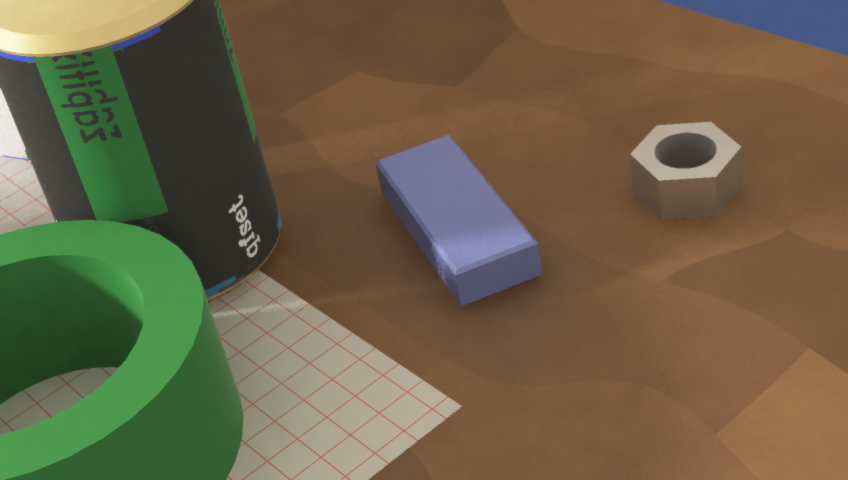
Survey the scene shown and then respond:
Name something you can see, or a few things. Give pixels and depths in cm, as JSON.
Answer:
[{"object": "nut", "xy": [690, 184], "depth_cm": 45.5}]

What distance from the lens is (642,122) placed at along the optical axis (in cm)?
51.3

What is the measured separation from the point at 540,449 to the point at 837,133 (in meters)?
0.177

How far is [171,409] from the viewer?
37.3cm

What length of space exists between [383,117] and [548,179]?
0.270ft

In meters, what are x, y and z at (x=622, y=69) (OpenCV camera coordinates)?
(0.078, -0.067, 0.543)

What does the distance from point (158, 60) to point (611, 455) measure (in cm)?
17.6

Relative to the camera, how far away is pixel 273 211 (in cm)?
48.0

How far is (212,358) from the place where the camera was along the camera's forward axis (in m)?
0.395

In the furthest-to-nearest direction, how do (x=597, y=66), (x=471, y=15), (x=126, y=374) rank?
(x=471, y=15) > (x=597, y=66) > (x=126, y=374)

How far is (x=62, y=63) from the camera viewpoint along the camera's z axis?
1.324ft

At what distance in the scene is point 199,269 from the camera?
456 millimetres

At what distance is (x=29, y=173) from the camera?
55.2 centimetres

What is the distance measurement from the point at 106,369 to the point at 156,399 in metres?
0.091

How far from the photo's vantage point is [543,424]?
0.402m

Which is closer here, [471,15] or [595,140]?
[595,140]

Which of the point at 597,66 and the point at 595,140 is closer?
the point at 595,140

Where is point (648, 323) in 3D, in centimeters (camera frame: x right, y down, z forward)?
(7.0, 2.6, 42.8)
